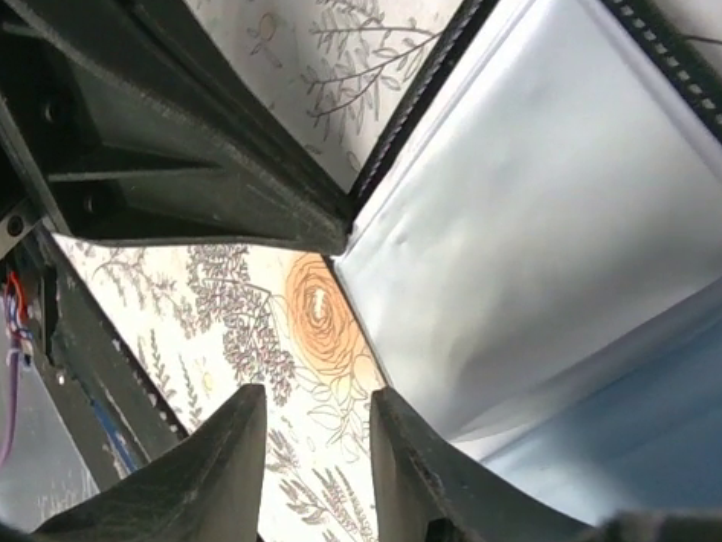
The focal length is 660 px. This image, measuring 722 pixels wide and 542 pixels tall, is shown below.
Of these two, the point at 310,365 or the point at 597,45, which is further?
the point at 310,365

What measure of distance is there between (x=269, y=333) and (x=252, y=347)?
1.4cm

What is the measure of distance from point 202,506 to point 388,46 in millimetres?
125

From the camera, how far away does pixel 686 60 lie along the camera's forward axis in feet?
0.368

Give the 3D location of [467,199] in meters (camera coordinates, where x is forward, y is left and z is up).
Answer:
(0.150, -0.023, 0.016)

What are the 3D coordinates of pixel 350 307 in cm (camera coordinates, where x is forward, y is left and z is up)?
(19.0, 0.3, -1.1)

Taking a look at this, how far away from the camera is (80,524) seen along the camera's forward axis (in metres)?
0.071

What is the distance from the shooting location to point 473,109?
0.146 m

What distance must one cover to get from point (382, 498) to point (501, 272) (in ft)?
0.187

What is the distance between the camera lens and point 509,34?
13.7cm

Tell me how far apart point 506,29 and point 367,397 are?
0.339 feet

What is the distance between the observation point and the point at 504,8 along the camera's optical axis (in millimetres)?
137

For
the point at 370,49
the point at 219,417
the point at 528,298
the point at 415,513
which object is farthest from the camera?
the point at 370,49

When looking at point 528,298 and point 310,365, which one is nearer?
point 528,298

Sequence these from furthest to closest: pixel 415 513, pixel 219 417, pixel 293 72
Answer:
pixel 293 72 > pixel 219 417 > pixel 415 513

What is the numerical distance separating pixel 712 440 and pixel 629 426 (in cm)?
1.5

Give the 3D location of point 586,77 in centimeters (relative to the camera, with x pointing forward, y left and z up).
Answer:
(12.6, -4.1, 3.5)

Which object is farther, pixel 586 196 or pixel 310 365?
pixel 310 365

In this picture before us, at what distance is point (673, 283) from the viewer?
0.118 metres

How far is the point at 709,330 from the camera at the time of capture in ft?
0.375

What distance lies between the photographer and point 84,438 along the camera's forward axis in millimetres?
417

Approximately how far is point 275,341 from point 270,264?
26mm

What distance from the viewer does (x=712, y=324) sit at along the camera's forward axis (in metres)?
0.114
